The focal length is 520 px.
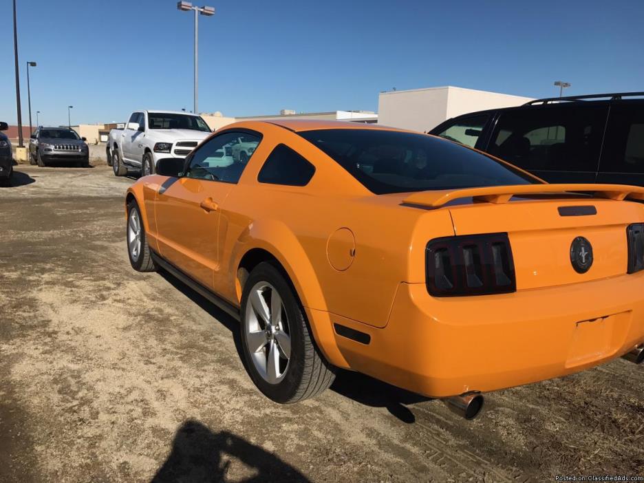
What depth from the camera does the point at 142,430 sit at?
2.56 metres

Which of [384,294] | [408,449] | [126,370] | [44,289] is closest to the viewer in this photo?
[384,294]

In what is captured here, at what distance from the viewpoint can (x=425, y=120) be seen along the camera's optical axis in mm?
29188

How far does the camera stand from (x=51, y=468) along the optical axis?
225 centimetres

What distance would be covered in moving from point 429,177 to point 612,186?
34.4 inches

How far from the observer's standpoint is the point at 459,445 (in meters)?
2.52

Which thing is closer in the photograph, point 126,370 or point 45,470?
point 45,470

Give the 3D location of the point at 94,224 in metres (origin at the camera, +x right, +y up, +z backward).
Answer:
(-3.60, 0.27, -8.16)

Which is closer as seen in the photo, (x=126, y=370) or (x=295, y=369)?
(x=295, y=369)

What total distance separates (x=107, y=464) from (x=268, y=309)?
3.60 ft

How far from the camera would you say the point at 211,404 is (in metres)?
2.82

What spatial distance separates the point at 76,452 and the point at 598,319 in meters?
2.43

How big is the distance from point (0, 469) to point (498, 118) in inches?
202

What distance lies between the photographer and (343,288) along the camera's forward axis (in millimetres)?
2287

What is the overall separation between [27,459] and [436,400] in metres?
2.09

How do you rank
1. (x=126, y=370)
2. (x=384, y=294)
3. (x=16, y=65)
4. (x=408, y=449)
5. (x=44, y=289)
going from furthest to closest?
1. (x=16, y=65)
2. (x=44, y=289)
3. (x=126, y=370)
4. (x=408, y=449)
5. (x=384, y=294)

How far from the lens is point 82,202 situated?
10594 millimetres

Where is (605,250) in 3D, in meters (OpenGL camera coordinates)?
(1.33, -0.04, -2.41)

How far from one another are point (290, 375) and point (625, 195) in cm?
192

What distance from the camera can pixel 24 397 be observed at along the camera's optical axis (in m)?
2.82

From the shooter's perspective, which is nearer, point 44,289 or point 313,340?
point 313,340

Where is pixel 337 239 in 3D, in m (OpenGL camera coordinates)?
(0.07, 0.01, -2.34)

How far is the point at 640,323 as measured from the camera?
8.10ft
